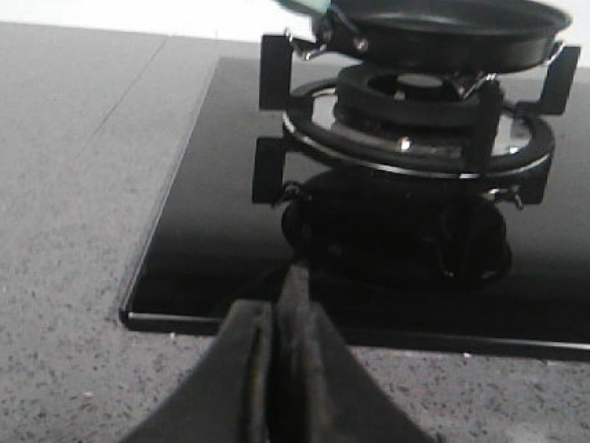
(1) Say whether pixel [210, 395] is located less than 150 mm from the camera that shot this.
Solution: yes
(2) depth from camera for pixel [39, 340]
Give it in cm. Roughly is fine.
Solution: 24
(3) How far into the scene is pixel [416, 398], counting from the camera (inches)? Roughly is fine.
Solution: 9
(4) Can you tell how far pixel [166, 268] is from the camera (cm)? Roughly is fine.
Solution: 28
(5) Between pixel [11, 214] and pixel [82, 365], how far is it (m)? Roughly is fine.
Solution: 0.12
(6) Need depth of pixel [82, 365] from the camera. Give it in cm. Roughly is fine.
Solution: 23
